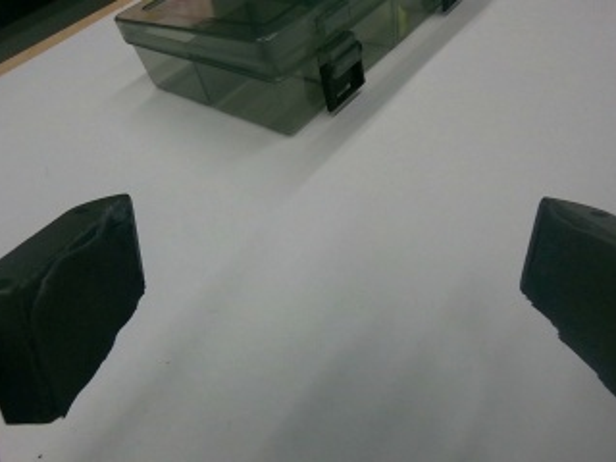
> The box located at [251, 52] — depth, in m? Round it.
Close to 0.18 metres.
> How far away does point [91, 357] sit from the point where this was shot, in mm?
76 millimetres from the camera.
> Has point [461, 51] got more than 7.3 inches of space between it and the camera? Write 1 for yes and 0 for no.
1
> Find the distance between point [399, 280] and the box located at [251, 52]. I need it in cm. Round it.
About 12 centimetres, straight-line.
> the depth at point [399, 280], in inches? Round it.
The camera is 6 inches from point [399, 280].
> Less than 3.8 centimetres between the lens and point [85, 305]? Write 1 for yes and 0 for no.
0
